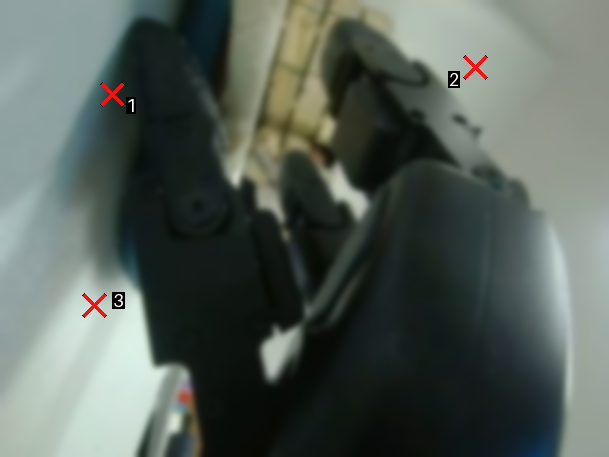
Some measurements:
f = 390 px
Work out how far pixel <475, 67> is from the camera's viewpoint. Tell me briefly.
Around 364.8 cm.
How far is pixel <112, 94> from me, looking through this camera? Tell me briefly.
About 9.6 cm.
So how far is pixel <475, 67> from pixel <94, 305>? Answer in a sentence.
The distance is about 413.2 cm.
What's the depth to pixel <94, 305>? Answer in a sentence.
The camera is 13.4 cm from pixel <94, 305>.
